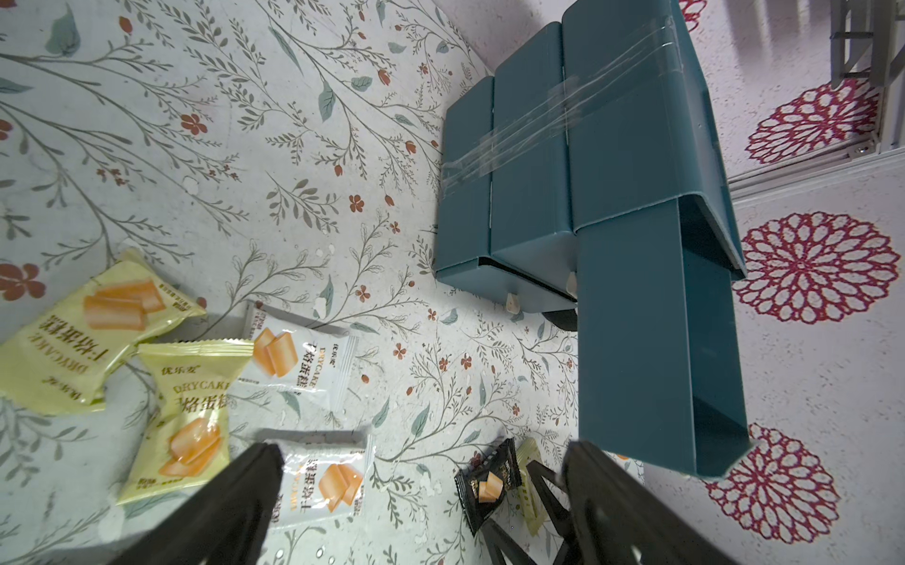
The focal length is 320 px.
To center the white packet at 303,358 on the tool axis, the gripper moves 89 millimetres left and 58 millimetres down.
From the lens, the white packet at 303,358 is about 223 millimetres away.
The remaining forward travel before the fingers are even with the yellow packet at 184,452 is 46 millimetres.
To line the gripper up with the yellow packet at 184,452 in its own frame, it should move 127 millimetres left and 60 millimetres down.
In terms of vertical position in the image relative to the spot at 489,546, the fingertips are further up.
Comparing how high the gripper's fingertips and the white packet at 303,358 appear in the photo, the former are lower.
